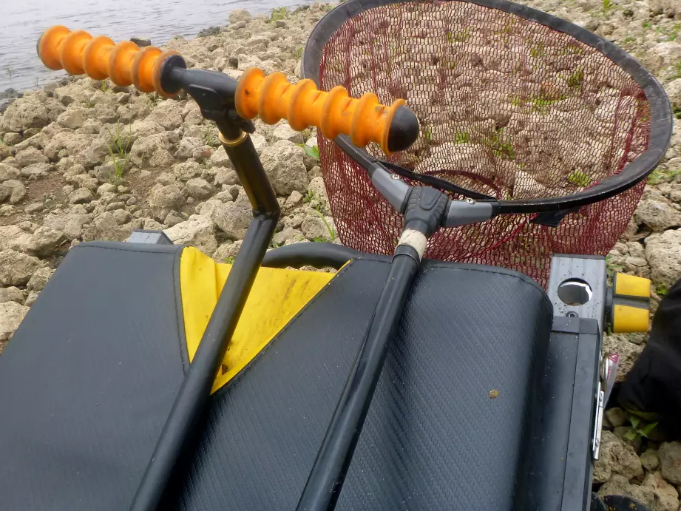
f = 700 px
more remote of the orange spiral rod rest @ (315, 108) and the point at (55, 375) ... The point at (55, 375).
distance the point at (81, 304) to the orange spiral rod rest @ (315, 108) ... 33.2 centimetres.
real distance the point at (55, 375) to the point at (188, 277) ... 14.2 centimetres.
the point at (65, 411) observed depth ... 60.0 centimetres.
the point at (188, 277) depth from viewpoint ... 66.1 centimetres.
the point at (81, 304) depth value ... 67.0 centimetres.
